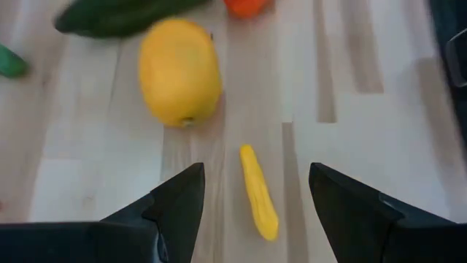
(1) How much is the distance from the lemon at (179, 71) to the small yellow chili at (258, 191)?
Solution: Roughly 8.9 cm in a straight line.
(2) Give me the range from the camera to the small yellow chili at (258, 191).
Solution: The camera is 15.6 cm from the small yellow chili at (258, 191).
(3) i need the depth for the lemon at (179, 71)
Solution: 13.4 cm or so.
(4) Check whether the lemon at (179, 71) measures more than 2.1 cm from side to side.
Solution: Yes
